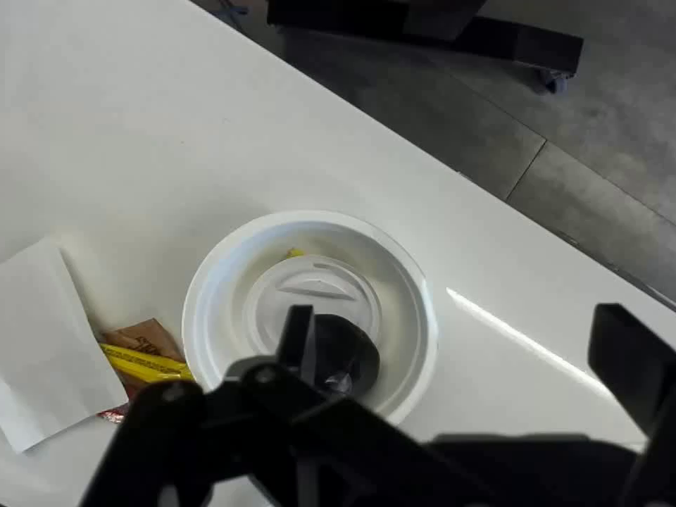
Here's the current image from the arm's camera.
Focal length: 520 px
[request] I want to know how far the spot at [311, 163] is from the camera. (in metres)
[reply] Somewhere near 0.342 m.
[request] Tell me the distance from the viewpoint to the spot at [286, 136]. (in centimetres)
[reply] The depth is 34.0 cm.
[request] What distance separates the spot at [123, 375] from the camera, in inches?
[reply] Somewhere near 14.0 in.
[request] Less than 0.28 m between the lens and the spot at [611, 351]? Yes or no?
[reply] Yes
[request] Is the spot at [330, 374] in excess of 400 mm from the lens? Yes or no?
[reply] No
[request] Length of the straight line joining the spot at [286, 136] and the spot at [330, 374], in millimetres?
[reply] ~155 mm
